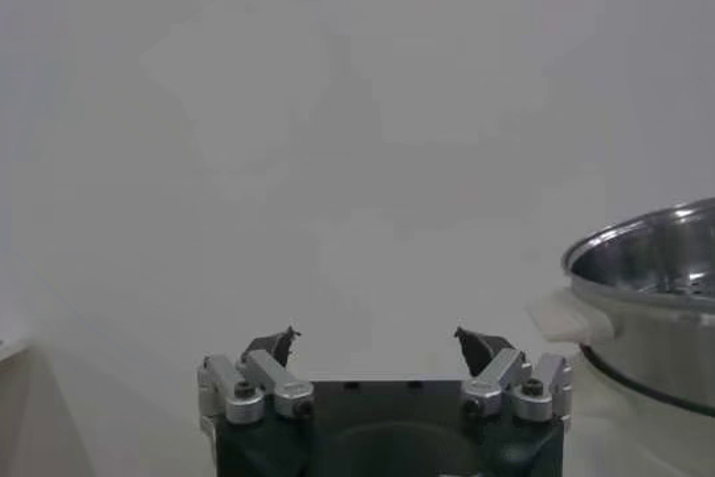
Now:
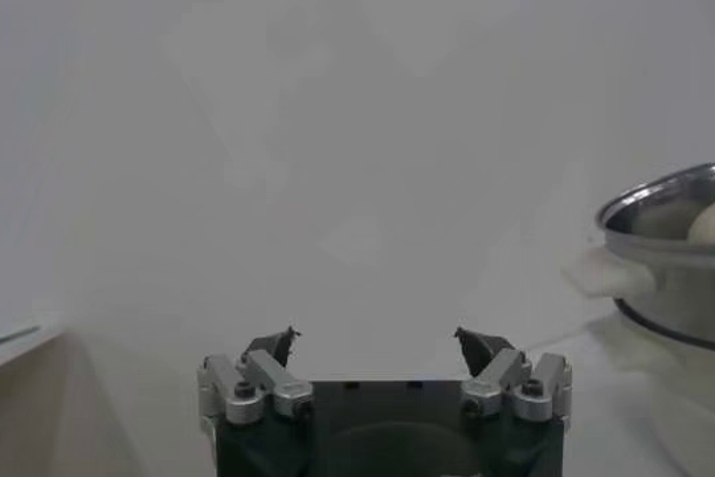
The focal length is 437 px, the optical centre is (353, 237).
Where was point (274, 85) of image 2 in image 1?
[254, 107]
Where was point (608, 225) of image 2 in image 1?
[574, 270]
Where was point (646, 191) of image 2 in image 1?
[613, 233]
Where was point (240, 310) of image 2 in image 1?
[210, 331]
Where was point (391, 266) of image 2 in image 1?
[365, 293]
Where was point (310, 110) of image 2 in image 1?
[289, 133]
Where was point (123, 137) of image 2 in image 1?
[99, 151]
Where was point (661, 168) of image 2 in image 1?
[635, 206]
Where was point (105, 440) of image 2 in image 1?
[64, 460]
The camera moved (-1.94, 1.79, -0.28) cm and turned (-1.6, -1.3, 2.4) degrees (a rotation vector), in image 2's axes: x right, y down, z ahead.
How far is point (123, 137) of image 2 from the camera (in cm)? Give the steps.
In image 1: (99, 151)
Lens distortion: small
Without the rotation = (99, 151) rotated by (1.6, 1.3, -2.4) degrees = (107, 150)
Disparity in x = 107 - 123 = -16 px
Pixels from centre = 107 - 353 = -246 px
Depth = (focal length * move right - pixels from centre * move ahead) / disparity = (437 * (-1.94) - (-246) * (-0.28)) / (-16) = (-847.78 - 68.88) / (-16) = -916.66 / (-16) = 57.3 cm
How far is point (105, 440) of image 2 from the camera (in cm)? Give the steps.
In image 1: (64, 460)
Lens distortion: small
Without the rotation = (64, 460) rotated by (1.6, 1.3, -2.4) degrees = (91, 453)
Disparity in x = 91 - 105 = -14 px
Pixels from centre = 91 - 353 = -262 px
Depth = (focal length * move right - pixels from centre * move ahead) / disparity = (437 * (-1.94) - (-262) * (-0.28)) / (-14) = (-847.78 - 73.36) / (-14) = -921.14 / (-14) = 65.8 cm
